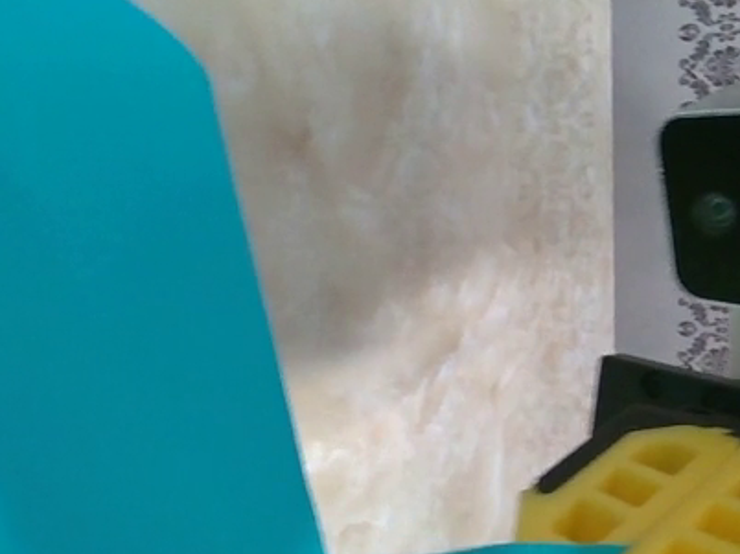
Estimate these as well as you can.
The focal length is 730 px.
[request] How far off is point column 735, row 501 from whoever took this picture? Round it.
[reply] Roughly 11 centimetres from the viewpoint.
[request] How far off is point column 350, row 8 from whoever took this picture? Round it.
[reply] Roughly 22 centimetres from the viewpoint.
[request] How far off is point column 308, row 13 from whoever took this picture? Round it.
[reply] Roughly 21 centimetres from the viewpoint.
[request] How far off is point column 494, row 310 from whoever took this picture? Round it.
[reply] Roughly 33 centimetres from the viewpoint.
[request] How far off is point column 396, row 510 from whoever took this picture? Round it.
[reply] Roughly 25 centimetres from the viewpoint.
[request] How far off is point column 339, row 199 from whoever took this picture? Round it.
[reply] Roughly 22 centimetres from the viewpoint.
